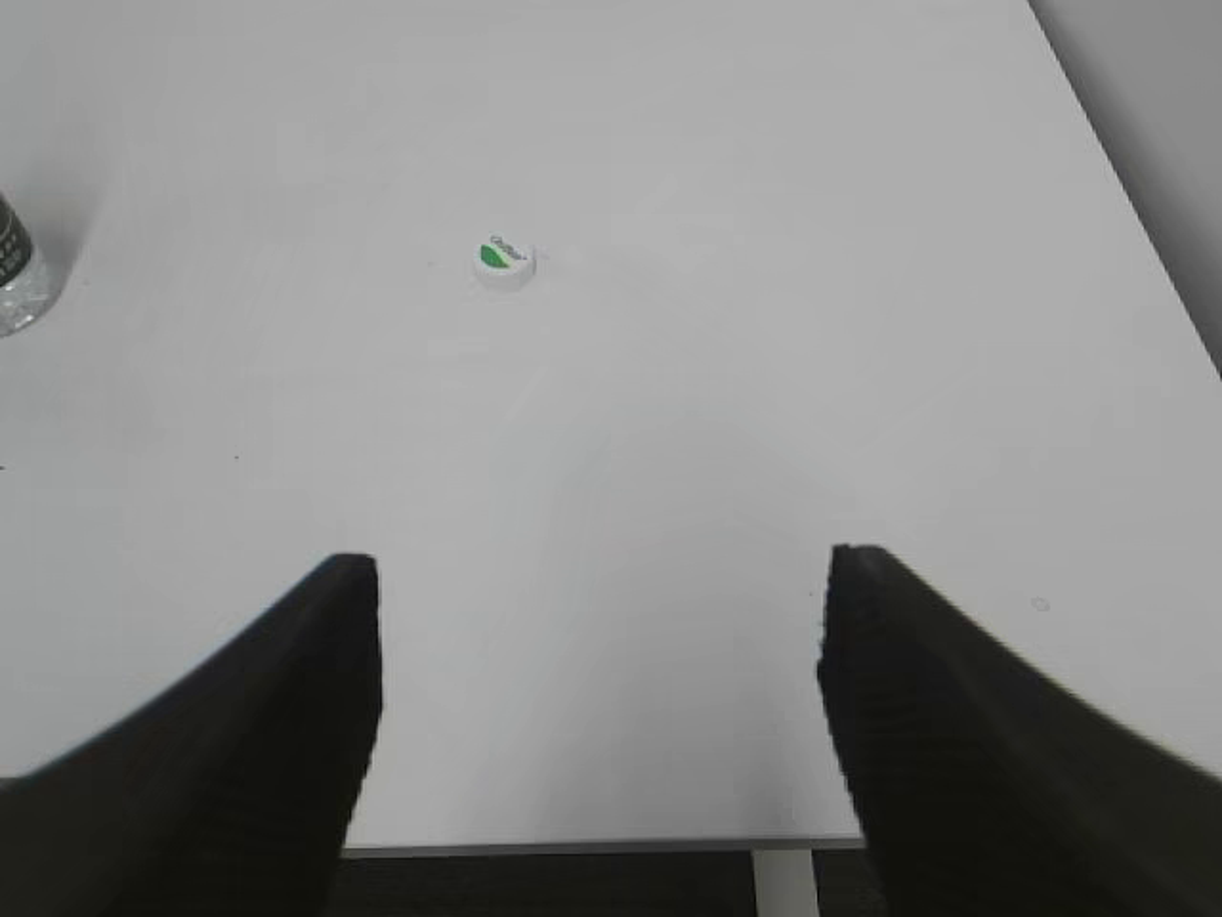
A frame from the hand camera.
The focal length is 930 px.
Spin the picture half a turn in its own plane. Which side of the white cap at pixel column 503, row 262 is the bottle at pixel column 27, row 291 on then, right or left?
=> Right
Sweeping your eyes across this photo in one direction, from which side, left or right, should you start so that the white cap at pixel column 503, row 262 is seen before the bottle at pixel column 27, row 291?
=> Right
